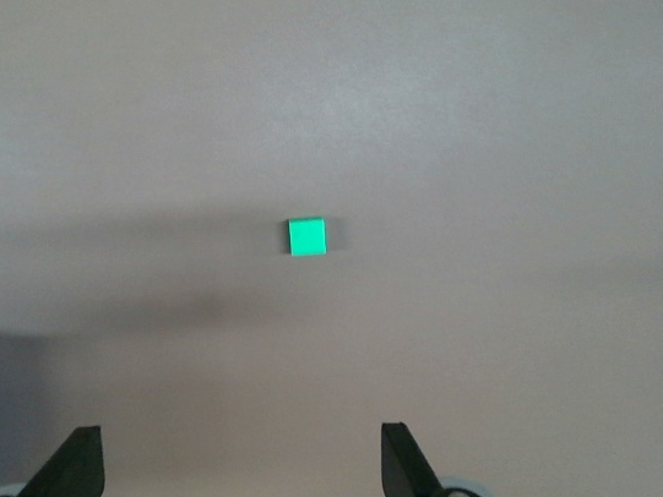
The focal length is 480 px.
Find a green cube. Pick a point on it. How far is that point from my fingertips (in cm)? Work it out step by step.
Where the fingertips would meet: pixel (242, 432), depth ≈ 16.4 cm
Green cube: pixel (308, 230), depth ≈ 48.7 cm
Ahead = object depth - fingertip depth = 48.7 - 16.4 = 32.3 cm
Right of the fingertips ≈ 4.6 cm
Down from the fingertips ≈ -9.0 cm
Straight-line distance = √(ahead² + right² + down²) = √(32.3² + 4.6² + (-9.0)²) = 33.8 cm
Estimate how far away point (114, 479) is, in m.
0.589
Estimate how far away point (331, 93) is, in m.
0.478
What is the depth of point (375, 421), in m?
0.559
